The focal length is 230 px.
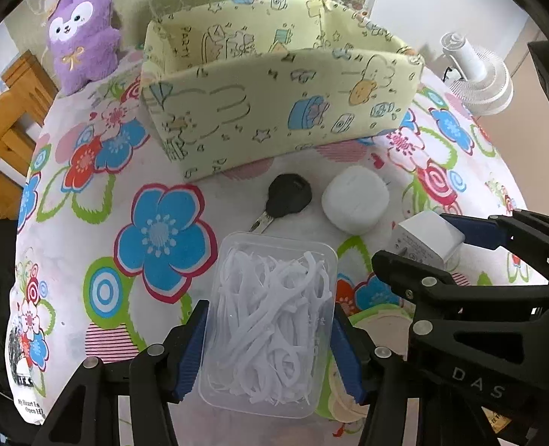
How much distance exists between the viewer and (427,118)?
0.232 metres

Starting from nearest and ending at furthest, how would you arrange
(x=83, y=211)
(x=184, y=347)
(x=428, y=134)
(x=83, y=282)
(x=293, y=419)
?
(x=184, y=347) < (x=293, y=419) < (x=83, y=282) < (x=83, y=211) < (x=428, y=134)

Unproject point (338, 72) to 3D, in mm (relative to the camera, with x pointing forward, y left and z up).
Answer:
(115, -39, 91)

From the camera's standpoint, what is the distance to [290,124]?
15.1 cm

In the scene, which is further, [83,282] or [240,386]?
[83,282]

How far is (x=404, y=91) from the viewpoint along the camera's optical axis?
0.464 ft

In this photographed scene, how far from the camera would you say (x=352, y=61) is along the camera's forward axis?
0.356 feet

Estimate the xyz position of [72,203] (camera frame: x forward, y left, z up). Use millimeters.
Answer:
(165, 200, 26)

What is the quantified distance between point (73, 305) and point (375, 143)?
0.312 meters

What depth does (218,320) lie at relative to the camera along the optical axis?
9.8 cm

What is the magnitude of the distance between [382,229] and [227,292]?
12.9 cm

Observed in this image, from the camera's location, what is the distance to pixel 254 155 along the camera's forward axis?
17.0 centimetres

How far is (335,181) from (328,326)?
0.102 meters

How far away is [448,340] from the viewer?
4.9cm

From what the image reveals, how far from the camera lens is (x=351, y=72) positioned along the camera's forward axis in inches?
4.55

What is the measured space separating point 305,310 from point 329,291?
0.051ft

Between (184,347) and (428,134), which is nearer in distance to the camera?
(184,347)

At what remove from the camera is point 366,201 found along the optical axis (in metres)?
0.157

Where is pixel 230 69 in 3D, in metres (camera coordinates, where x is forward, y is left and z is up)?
(0.095, 0.021, 0.077)

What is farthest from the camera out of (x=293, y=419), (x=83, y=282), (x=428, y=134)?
(x=428, y=134)

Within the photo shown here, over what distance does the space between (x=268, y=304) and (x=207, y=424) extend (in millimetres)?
111

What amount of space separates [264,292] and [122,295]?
4.63 inches

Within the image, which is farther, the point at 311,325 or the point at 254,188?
the point at 254,188
